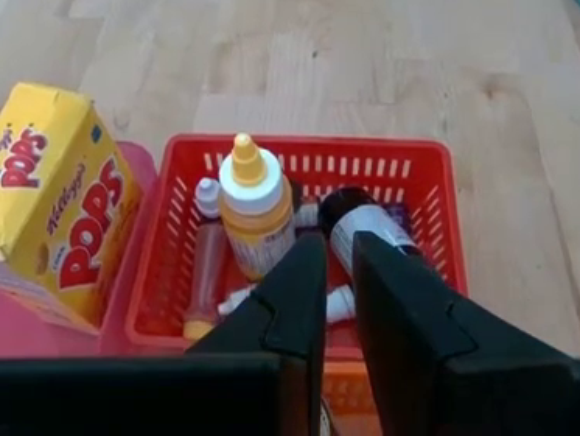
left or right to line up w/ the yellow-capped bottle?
left
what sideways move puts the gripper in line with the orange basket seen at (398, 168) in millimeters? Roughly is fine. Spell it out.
fifty-one millimetres right
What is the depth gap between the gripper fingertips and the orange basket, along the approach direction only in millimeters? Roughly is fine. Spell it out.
one hundred sixty-six millimetres
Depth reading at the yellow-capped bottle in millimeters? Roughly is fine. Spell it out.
two hundred nine millimetres
